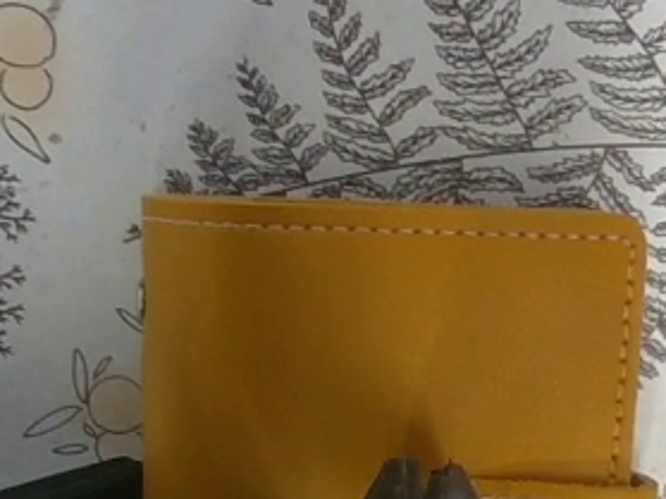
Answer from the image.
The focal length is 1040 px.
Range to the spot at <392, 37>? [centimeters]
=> Depth: 16.5 centimeters.
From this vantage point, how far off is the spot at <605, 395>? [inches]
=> Roughly 6.0 inches from the viewpoint.
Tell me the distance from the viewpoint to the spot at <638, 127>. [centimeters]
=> Estimated at 16.3 centimeters.
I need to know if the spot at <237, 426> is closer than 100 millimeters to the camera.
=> No.
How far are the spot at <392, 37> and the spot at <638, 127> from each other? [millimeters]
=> Somewhere around 41 millimeters.
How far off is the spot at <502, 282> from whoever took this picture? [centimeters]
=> Approximately 15.0 centimeters.
